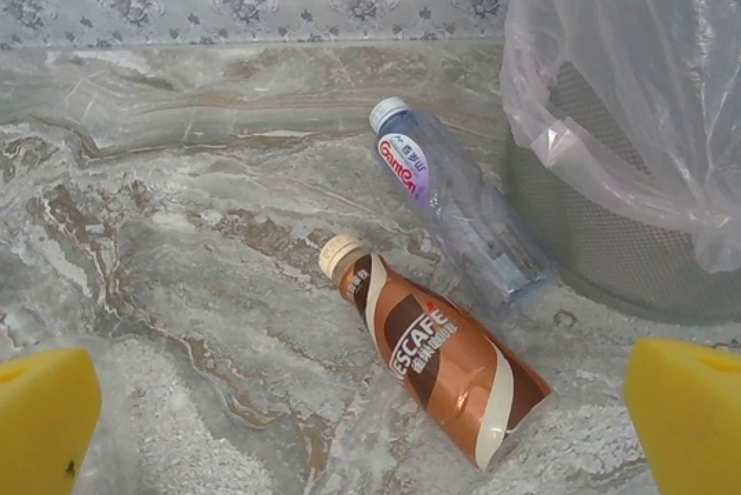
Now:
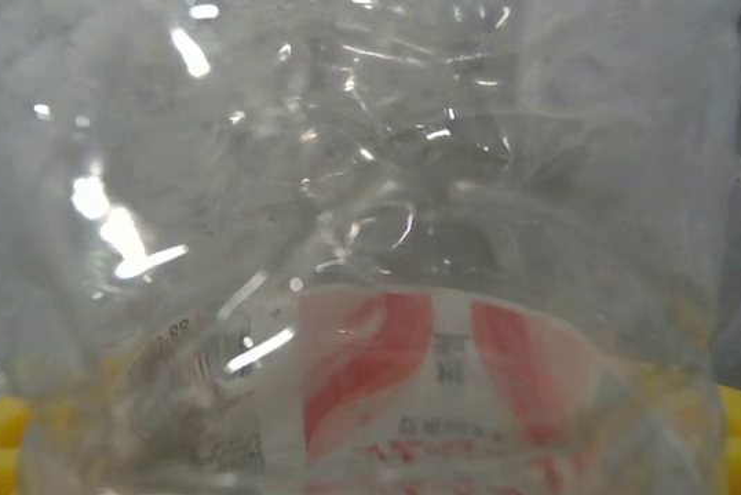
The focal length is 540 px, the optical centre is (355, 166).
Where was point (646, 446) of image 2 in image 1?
on the gripper
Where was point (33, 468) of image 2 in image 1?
on the gripper
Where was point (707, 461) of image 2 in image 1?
on the gripper
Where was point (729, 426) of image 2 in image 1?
on the gripper
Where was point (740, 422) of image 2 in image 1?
on the gripper
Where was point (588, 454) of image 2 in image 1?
on the gripper
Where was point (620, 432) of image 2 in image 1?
on the gripper
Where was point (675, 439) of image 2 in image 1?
on the gripper
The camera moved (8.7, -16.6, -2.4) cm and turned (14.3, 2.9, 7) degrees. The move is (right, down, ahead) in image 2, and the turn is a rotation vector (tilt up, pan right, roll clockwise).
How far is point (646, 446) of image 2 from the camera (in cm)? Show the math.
In image 1: it moves with the camera, so can't triangulate
Depth by eye ≈ 5.9 cm
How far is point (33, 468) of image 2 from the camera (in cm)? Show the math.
In image 1: it moves with the camera, so can't triangulate
Depth by eye ≈ 5.9 cm
